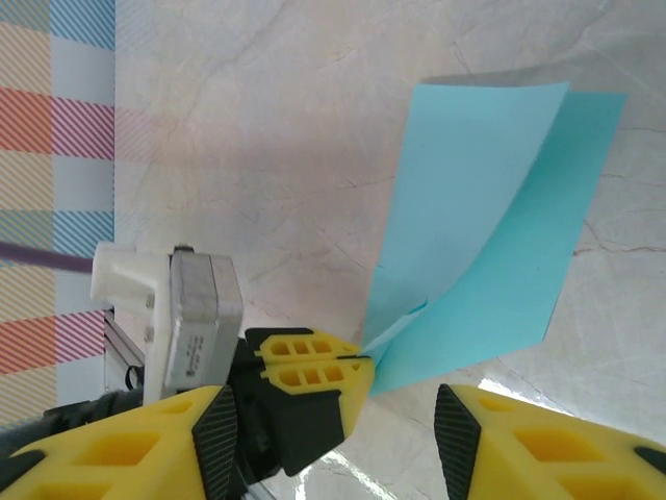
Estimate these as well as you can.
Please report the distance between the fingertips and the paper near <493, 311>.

About 119mm from the paper near <493, 311>.

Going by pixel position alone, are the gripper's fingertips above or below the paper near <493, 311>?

The gripper's fingertips appear below the paper near <493, 311> in the image.

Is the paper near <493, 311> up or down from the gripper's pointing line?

The gripper should go down.

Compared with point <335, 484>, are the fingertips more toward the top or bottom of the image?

The fingertips are closer to the top edge than point <335, 484>.

